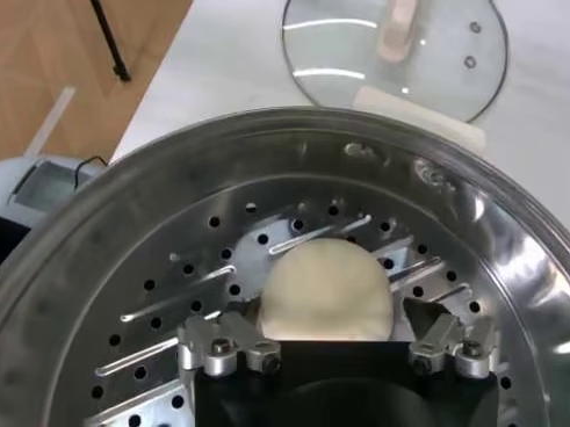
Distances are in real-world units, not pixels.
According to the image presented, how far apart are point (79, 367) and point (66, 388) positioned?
0.011 metres

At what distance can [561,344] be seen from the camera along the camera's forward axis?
0.181 metres

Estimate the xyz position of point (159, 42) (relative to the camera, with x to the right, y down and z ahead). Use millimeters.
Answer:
(-438, -601, 1391)

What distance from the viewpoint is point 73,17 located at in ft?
4.701

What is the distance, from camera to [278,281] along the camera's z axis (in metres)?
0.209

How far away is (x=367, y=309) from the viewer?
19.4 cm

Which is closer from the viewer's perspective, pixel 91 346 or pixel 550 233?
pixel 550 233

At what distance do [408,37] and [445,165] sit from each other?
0.940 feet

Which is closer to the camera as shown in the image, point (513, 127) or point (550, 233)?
point (550, 233)

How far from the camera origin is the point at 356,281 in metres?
0.197

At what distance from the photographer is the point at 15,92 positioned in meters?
1.351

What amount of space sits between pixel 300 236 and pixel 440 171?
93 mm

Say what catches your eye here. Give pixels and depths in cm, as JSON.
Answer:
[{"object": "small cream-white domed bun", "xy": [324, 290], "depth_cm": 19.6}]

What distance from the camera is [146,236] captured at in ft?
0.768

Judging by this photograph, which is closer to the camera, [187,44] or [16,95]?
[187,44]

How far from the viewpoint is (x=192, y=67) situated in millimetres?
464

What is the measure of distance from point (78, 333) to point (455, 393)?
7.70 inches

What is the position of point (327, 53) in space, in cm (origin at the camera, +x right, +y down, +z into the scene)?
(5.2, -19.1, 45.9)
